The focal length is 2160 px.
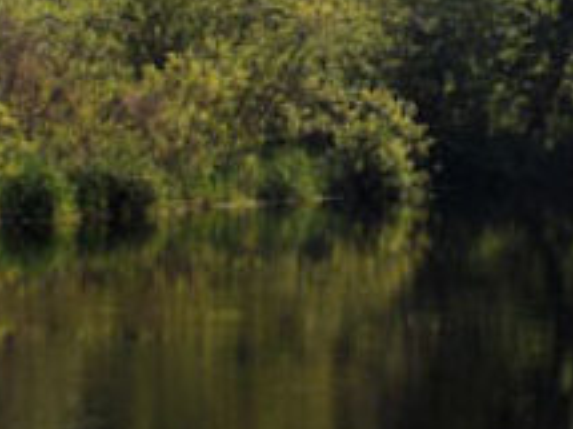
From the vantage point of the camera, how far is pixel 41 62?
39026 millimetres

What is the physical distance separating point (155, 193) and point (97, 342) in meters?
19.1

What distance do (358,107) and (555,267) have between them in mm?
14838

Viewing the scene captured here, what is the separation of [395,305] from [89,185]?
14.3 meters

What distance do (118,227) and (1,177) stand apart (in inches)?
89.5

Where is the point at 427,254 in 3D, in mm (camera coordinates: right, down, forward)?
(2217, 630, 34149)

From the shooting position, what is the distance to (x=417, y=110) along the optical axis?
50.4 m

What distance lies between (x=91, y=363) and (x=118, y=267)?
32.6 ft

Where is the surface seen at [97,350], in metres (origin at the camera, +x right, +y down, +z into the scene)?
(-1.87, 1.34, 21.26)

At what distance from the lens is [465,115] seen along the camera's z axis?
169 feet

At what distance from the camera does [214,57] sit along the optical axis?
4447 cm

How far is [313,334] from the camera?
2310cm

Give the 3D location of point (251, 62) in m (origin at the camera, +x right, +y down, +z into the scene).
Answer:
(-0.73, -3.17, 45.12)

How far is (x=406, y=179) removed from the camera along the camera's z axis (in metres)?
46.9

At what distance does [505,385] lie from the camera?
773 inches

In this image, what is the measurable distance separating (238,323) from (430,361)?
127 inches

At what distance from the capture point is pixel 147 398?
1821 cm

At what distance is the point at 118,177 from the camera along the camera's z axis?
3976 centimetres
